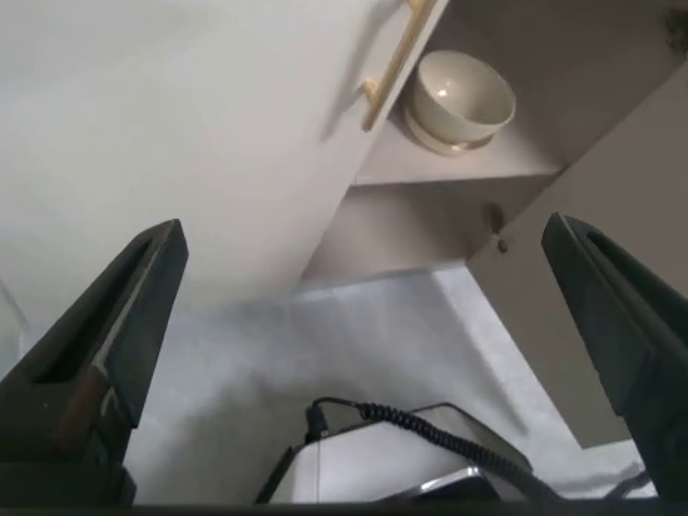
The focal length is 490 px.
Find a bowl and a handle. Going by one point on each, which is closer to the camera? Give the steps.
Bowl: pixel (462, 100), depth ≈ 72.2 cm
Handle: pixel (378, 91), depth ≈ 42.8 cm
Compare the depths: 42.8 < 72.2
Answer: handle
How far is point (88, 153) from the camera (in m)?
0.404
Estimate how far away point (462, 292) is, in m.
1.093
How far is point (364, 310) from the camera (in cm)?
99.7
